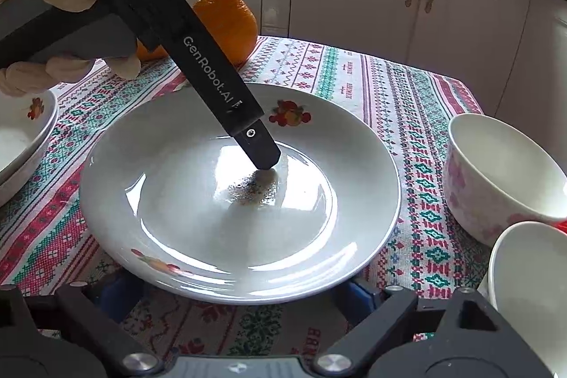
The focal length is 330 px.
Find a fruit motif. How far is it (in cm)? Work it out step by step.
Pixel: (289, 114)
Opposite edges: (273, 108), (308, 122)
Apparent span = √((308 - 273)² + (122 - 108)²) = 38 px
True span ≈ 2.6 cm
Depth = focal length × true span / apparent span = 330 × 2.6 / 38 = 22.6 cm
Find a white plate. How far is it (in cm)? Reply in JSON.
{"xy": [174, 199], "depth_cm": 17.4}
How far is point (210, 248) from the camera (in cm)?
15.8
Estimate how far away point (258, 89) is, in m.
0.22
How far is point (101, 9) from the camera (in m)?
0.14
